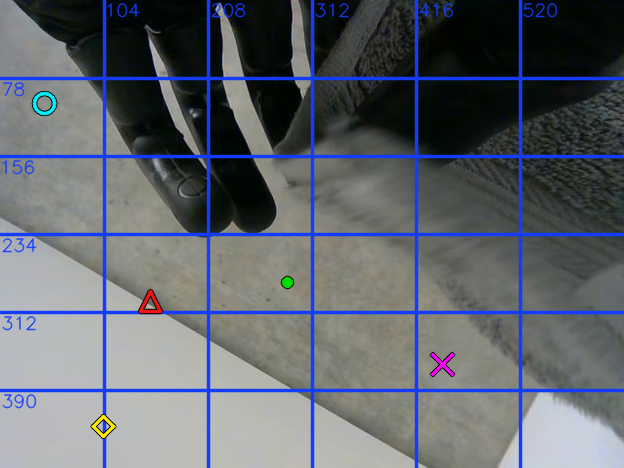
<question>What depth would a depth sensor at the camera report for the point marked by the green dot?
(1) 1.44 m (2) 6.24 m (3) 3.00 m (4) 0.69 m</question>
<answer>4</answer>
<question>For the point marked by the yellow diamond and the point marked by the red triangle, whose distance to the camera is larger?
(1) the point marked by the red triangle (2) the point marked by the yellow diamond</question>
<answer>1</answer>
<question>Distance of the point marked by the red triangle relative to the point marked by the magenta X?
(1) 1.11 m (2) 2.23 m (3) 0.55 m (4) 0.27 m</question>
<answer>3</answer>
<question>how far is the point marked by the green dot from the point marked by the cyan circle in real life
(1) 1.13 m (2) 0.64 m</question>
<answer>2</answer>
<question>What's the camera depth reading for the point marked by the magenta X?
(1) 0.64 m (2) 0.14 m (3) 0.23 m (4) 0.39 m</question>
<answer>1</answer>
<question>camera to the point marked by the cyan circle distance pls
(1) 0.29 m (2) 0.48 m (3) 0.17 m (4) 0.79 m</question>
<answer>4</answer>
